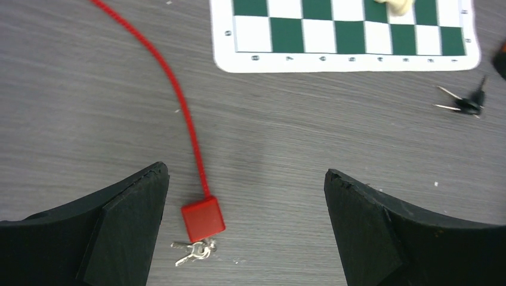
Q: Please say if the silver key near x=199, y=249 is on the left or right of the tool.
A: left
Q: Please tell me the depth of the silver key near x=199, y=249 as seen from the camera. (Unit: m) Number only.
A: 0.241
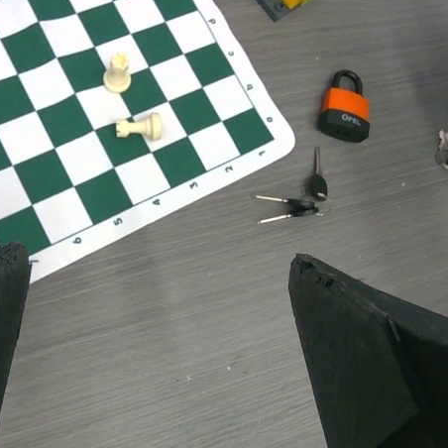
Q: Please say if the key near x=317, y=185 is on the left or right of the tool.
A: right
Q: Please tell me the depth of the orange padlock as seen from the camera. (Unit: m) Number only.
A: 0.397
